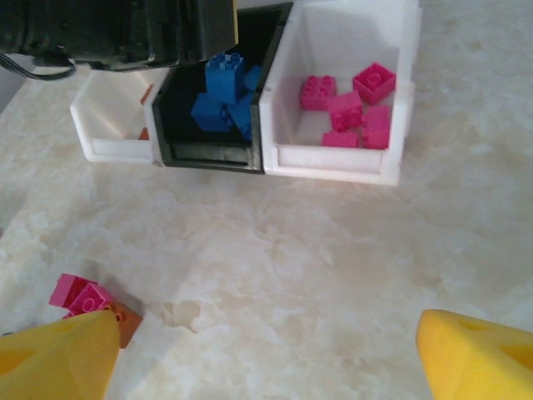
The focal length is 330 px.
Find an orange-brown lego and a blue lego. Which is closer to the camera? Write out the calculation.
Orange-brown lego: at (128, 320), depth: about 30.3 cm
Blue lego: at (225, 68), depth: about 34.7 cm
Depths: 30.3 < 34.7
Closer to the camera: orange-brown lego
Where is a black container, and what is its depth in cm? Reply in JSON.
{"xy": [189, 147], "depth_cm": 34.0}
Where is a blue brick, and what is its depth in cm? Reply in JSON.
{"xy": [239, 112], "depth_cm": 35.2}
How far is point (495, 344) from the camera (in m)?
0.069
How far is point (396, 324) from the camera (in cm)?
24.9
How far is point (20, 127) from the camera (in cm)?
54.6
